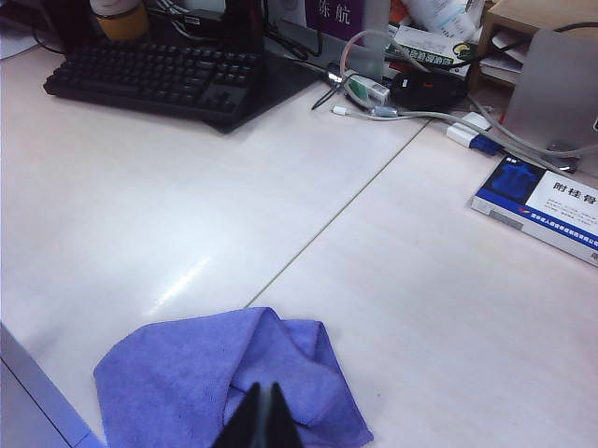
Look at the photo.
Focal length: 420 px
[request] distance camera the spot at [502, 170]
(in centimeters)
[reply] 54.5
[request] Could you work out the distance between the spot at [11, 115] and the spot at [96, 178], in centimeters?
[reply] 25.8
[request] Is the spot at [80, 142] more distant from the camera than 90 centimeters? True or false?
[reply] False.
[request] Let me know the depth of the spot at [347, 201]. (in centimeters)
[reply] 55.3
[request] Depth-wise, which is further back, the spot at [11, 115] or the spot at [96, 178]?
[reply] spot at [11, 115]
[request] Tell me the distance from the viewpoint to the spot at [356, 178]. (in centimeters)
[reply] 57.9
